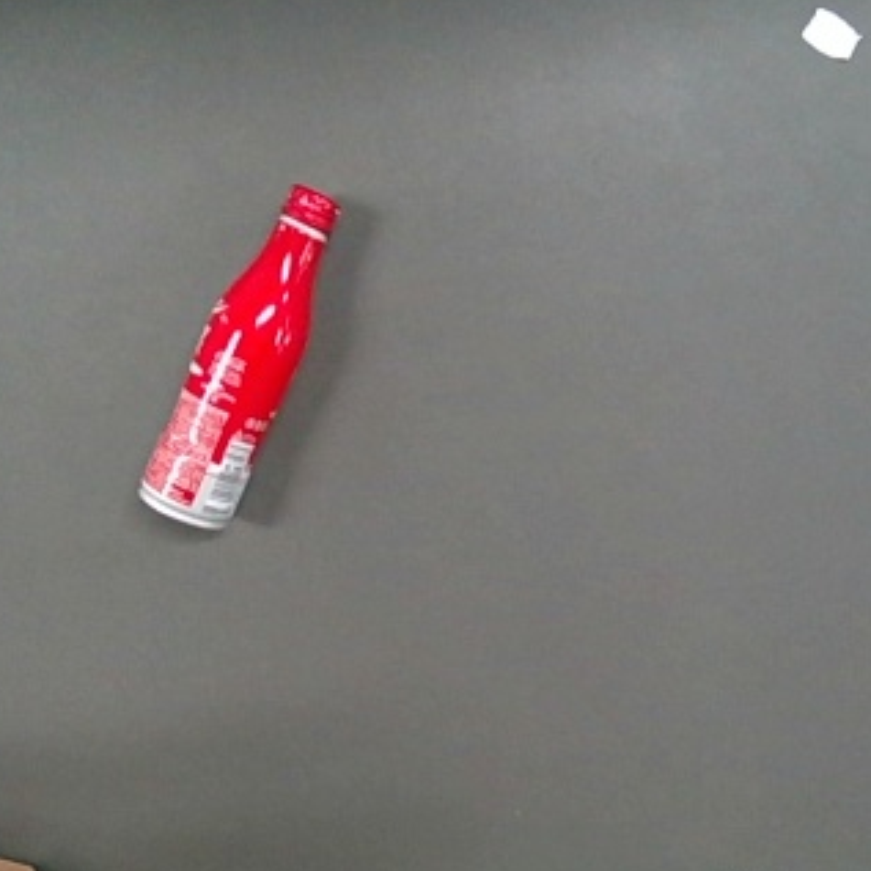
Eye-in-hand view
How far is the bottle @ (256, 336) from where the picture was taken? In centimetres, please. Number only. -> 54.5
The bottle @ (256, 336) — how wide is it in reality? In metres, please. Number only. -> 0.050
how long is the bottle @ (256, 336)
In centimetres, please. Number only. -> 18.6
